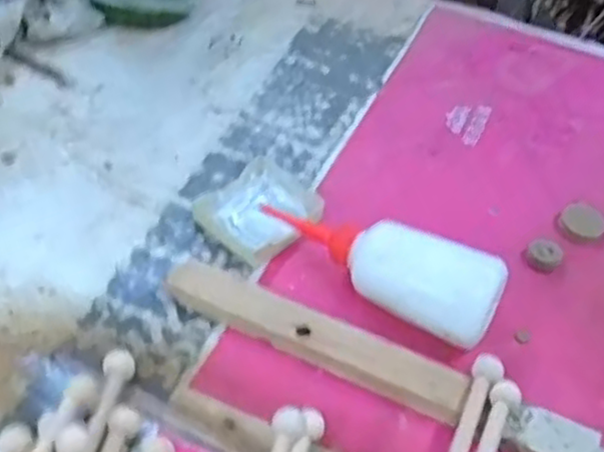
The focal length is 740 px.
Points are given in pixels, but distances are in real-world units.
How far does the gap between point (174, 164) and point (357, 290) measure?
190mm

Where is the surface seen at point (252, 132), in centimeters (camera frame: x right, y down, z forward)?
(-4.2, -8.0, 63.1)

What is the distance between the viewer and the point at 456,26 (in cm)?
74.2

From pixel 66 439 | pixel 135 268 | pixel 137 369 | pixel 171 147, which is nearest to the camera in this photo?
pixel 66 439

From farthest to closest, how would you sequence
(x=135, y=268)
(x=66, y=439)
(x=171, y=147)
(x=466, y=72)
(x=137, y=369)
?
(x=466, y=72) → (x=171, y=147) → (x=135, y=268) → (x=137, y=369) → (x=66, y=439)

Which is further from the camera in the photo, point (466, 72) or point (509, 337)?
point (466, 72)

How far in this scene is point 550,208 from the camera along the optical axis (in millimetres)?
589

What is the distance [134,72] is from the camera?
674mm

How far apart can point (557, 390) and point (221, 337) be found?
0.23 metres

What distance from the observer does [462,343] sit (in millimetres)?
474

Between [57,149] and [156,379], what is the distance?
0.23m

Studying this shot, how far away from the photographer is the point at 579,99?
26.83 inches

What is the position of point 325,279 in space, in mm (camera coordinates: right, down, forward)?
(16, 38, 521)

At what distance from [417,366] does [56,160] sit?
1.074 ft

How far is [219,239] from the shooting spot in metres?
0.55

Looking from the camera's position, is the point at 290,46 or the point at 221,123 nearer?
the point at 221,123

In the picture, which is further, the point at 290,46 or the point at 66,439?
the point at 290,46

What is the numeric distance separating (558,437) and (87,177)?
0.39 meters

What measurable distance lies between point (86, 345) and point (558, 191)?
1.275 feet

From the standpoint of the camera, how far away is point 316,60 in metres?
0.71

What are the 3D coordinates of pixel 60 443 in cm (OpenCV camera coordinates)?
(-13.2, 11.9, 40.9)

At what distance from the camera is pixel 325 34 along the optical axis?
0.73 metres

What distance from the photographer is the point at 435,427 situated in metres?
0.45
